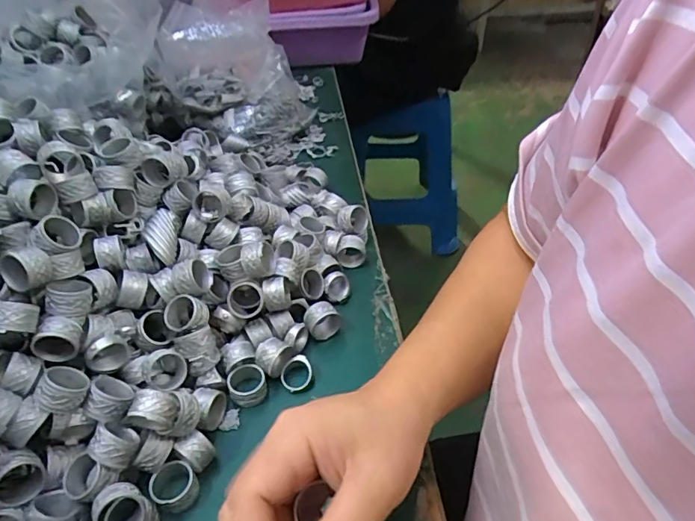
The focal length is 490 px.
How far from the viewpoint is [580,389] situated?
20.5 centimetres

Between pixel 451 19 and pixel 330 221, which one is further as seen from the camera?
pixel 451 19

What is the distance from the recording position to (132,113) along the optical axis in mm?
523

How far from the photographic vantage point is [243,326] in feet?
1.274

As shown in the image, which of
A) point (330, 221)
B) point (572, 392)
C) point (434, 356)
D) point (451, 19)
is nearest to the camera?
point (572, 392)

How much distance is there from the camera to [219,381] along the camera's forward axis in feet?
1.188

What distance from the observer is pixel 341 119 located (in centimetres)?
66.6

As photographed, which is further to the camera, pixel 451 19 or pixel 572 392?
pixel 451 19

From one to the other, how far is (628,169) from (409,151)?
1377 mm

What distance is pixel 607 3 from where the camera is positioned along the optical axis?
128.5 centimetres

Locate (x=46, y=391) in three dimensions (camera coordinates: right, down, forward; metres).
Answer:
(-0.182, 0.079, 0.297)

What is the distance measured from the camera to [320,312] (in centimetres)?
39.9

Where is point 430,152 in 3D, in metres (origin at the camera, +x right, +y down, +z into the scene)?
(0.223, -0.288, 1.315)

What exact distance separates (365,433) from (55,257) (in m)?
0.242

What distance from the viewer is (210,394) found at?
352 mm

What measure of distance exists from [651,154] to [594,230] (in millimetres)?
38

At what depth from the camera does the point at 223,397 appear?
1.174ft

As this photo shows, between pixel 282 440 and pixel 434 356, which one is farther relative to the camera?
pixel 434 356

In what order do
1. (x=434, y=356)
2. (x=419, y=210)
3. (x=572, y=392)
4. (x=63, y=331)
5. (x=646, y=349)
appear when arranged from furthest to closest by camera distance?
(x=419, y=210) → (x=63, y=331) → (x=434, y=356) → (x=572, y=392) → (x=646, y=349)

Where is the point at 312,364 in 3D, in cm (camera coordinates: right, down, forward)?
(-2.7, 8.2, 38.8)

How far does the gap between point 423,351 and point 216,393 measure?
0.156 metres

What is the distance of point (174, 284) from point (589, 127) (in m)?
0.286

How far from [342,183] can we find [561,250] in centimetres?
42.4
